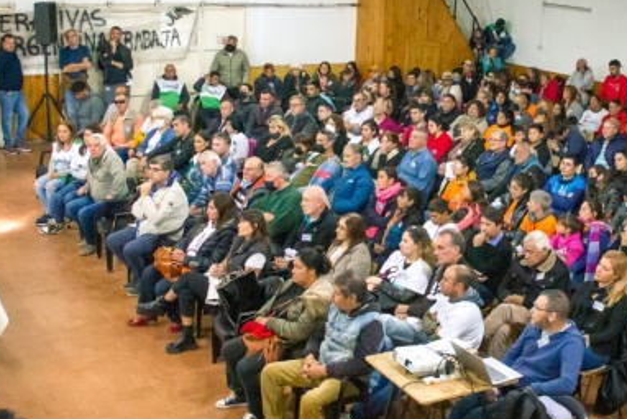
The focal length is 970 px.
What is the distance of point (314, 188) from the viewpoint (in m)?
7.45

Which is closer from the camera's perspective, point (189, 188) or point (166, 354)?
point (166, 354)

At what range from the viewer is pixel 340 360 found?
17.6 ft

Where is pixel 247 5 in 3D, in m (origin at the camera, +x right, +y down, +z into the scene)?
(-1.01, -3.07, 14.81)

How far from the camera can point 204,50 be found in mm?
14691

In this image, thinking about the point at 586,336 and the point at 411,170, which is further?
the point at 411,170

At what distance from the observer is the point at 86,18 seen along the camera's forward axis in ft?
44.9

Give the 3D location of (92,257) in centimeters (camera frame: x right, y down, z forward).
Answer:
(-203, 44, 890)

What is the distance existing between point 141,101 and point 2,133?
7.17 ft

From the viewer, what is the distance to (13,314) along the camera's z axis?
7.52 metres

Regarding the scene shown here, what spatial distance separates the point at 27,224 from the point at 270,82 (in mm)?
5034

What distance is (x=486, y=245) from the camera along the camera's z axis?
6794mm

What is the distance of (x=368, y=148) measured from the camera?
986cm

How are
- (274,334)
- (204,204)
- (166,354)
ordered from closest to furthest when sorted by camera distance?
(274,334) < (166,354) < (204,204)

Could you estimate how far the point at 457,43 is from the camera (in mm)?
15651

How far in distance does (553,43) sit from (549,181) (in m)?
6.27

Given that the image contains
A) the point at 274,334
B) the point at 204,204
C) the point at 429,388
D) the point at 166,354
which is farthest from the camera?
the point at 204,204

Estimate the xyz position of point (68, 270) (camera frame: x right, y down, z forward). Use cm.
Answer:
(-217, 54, 854)

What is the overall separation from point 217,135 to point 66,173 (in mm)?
1661

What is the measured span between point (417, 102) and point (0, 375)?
709cm

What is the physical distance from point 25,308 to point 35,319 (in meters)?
0.26

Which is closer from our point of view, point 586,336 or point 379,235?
point 586,336

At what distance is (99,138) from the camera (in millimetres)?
8692
